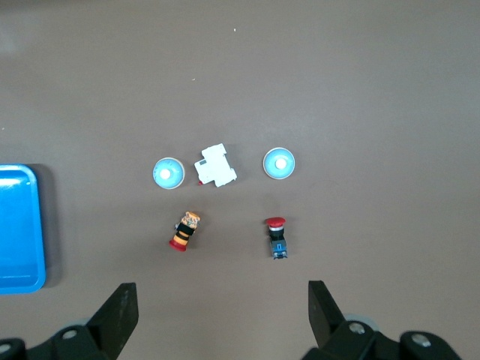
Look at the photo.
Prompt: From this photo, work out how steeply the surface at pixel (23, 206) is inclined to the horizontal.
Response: 1°.

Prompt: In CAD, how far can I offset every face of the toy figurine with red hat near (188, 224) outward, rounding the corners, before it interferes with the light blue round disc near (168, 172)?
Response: 54 mm.

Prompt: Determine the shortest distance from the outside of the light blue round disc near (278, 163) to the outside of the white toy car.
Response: 60 mm.

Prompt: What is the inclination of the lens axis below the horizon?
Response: 85°.

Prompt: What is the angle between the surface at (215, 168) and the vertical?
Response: 89°.

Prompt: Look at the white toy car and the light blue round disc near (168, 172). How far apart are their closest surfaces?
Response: 23 mm.

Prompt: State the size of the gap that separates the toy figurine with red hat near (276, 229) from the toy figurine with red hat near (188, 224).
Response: 132 mm.

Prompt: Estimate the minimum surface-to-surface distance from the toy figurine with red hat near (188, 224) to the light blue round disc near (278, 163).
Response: 161 mm.

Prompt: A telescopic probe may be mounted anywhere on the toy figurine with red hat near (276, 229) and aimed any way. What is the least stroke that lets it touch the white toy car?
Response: 108 mm.

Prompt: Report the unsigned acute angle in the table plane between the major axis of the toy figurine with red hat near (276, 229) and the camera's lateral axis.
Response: 85°.

